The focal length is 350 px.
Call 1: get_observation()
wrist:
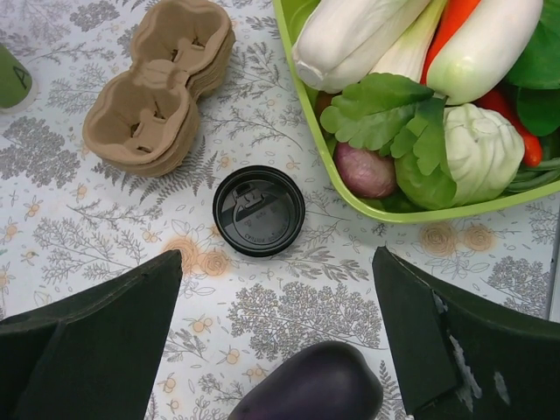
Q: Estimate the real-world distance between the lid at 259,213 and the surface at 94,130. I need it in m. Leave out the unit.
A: 0.19
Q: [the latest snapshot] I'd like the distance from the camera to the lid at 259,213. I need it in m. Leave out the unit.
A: 0.36
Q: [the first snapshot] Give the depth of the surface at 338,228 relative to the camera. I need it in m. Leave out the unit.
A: 0.37
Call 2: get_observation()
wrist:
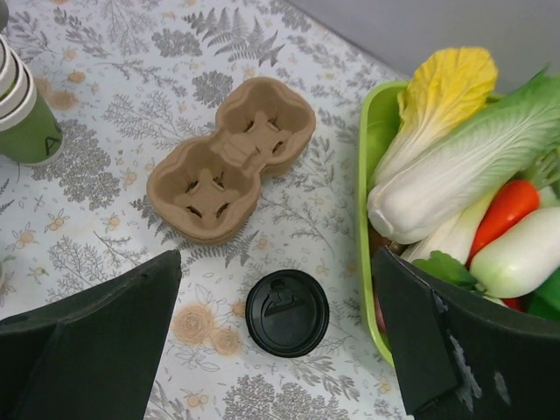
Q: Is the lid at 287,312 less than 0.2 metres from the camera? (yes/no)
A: no
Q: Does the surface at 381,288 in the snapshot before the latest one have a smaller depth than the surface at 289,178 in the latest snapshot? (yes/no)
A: yes
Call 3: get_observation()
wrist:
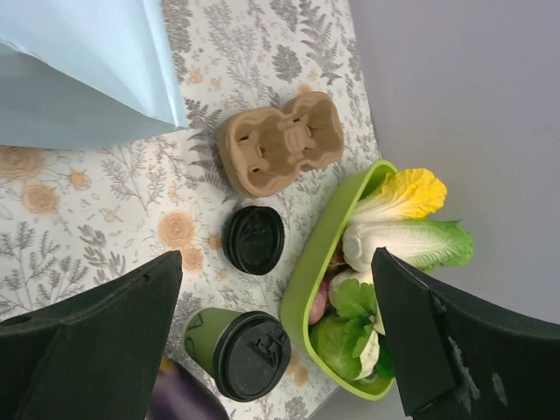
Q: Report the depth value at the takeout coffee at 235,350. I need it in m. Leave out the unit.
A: 0.33
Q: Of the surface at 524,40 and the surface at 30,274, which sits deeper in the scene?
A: surface at 524,40
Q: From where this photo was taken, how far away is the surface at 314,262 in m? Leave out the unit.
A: 0.50
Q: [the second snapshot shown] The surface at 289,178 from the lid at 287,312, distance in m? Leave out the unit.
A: 0.18
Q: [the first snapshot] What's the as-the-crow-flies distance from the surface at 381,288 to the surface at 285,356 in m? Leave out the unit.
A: 0.23
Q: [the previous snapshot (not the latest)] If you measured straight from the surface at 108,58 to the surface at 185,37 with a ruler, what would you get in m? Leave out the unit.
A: 0.11
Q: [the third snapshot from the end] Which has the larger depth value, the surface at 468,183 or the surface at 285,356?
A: surface at 285,356
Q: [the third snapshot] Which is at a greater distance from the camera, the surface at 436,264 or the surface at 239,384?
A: surface at 436,264
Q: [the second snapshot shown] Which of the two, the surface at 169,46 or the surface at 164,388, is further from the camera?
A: surface at 169,46
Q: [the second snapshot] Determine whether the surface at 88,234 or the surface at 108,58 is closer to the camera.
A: surface at 88,234
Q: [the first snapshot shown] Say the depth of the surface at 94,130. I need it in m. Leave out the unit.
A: 0.36
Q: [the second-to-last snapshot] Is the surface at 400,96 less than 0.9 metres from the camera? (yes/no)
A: yes
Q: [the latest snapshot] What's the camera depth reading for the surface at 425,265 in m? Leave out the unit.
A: 0.54
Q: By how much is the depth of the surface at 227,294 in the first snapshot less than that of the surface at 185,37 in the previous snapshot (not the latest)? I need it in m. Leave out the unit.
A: 0.14
